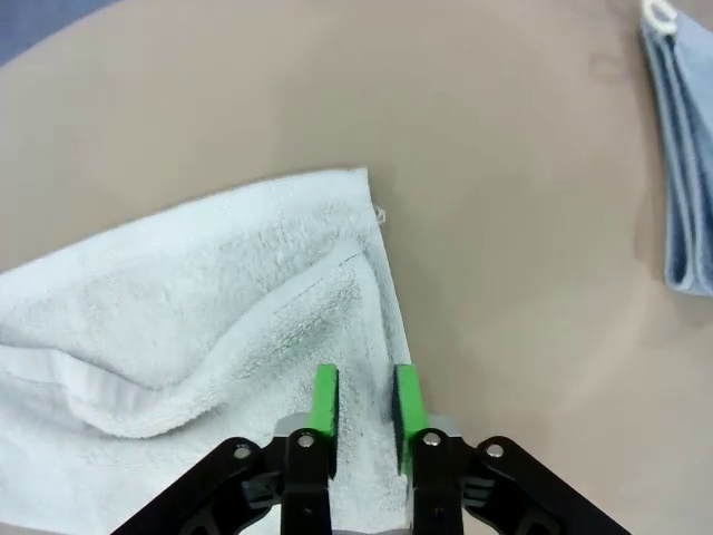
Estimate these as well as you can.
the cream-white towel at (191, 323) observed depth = 172 mm
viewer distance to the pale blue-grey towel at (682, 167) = 162 mm
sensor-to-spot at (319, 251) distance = 159 mm
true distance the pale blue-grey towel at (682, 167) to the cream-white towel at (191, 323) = 263 mm
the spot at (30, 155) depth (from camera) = 155 mm
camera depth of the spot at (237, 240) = 165 mm
